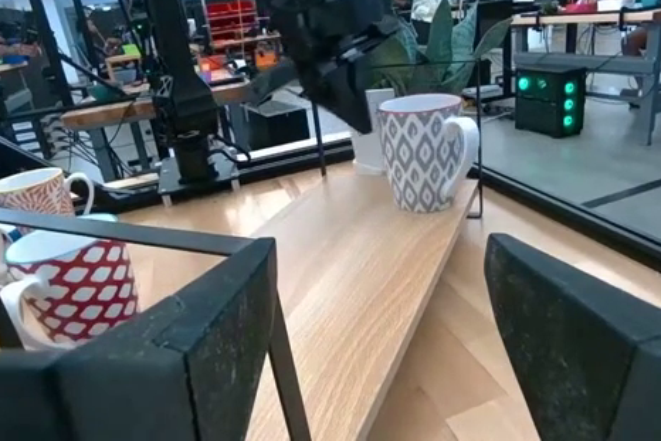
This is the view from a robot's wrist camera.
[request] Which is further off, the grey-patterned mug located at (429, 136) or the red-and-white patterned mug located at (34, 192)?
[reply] The red-and-white patterned mug.
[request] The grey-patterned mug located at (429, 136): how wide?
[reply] ~9 centimetres.
